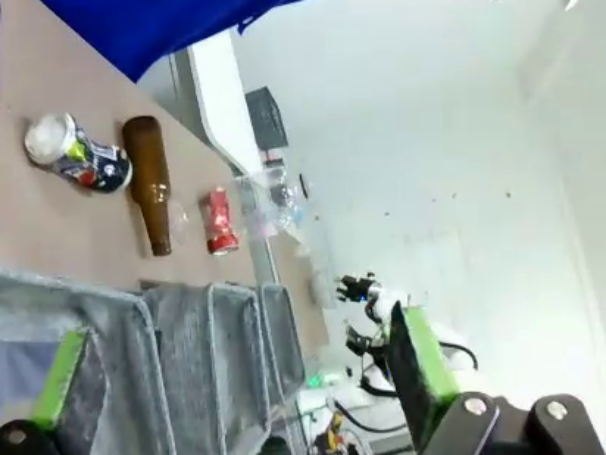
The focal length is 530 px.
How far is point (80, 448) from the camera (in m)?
0.11
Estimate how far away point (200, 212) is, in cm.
100.1
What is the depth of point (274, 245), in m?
2.23
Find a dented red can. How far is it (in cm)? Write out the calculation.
Position in the image: (219, 221)
Edge pixels: (210, 192), (225, 252)
Apparent span = sqrt((225 - 210)^2 + (252 - 192)^2) = 62 px
Actual span: about 11.8 cm
Distance from the camera = focal length * actual span / apparent span = 530 * 11.8 / 62 = 100.9 cm
